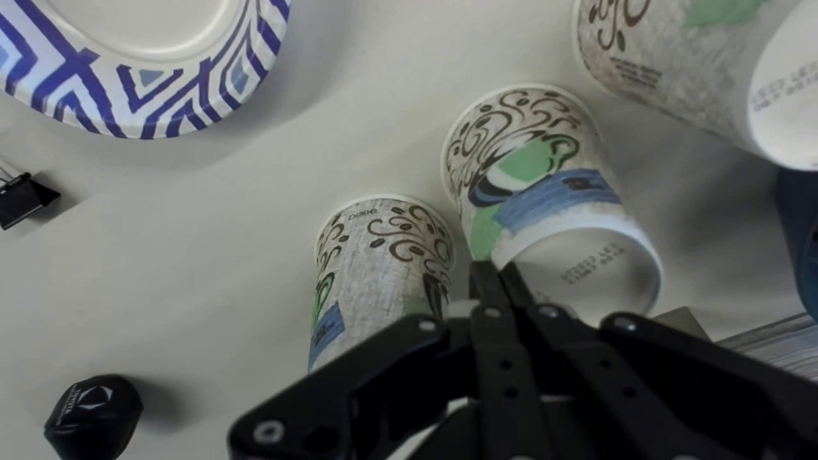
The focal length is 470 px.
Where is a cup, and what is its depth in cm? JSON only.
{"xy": [529, 181], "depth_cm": 17.7}
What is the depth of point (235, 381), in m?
0.36
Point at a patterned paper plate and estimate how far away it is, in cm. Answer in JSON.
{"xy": [140, 69], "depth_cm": 22.2}
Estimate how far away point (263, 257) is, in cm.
29.4
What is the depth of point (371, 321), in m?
0.20
